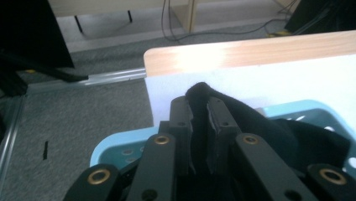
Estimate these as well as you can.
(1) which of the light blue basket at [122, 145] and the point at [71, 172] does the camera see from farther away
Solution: My answer is the point at [71, 172].
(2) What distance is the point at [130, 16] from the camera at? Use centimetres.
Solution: It's roughly 159.6 centimetres from the lens.
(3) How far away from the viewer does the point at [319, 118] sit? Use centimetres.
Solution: Around 17.2 centimetres.
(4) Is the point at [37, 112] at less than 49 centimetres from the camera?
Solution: No
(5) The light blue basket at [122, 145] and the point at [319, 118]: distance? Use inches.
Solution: Straight line: 7.1 inches.
